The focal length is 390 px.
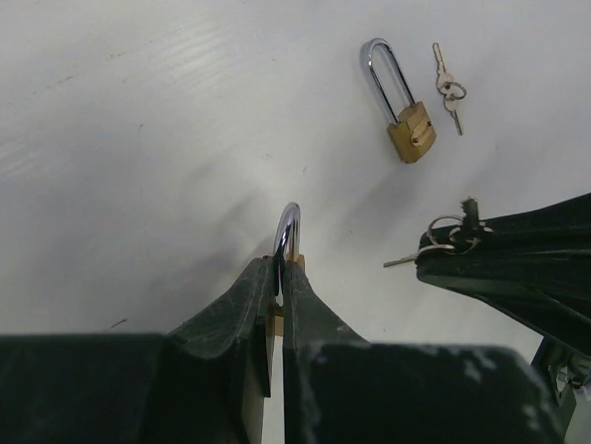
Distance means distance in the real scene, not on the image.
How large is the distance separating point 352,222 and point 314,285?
4.3 cm

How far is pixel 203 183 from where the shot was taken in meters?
0.165

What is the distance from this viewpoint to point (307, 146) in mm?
198

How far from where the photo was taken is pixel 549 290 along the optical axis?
126mm

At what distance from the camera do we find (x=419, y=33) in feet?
0.824

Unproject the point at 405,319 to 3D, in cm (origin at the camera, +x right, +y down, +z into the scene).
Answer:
(7.1, 6.4, 25.4)

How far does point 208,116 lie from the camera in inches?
6.49

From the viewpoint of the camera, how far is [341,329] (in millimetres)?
81

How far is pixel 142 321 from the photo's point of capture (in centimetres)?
15.1

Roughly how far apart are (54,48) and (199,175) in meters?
0.066

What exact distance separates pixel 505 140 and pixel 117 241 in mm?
317

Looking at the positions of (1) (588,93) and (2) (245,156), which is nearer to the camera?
(2) (245,156)

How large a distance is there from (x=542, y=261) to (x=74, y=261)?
15.9cm

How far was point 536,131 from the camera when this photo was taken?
1.208ft

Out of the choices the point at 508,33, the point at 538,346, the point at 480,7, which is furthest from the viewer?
the point at 538,346

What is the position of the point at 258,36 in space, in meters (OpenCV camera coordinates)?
(-0.017, -0.085, 0.178)

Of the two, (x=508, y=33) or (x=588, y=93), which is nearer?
(x=508, y=33)
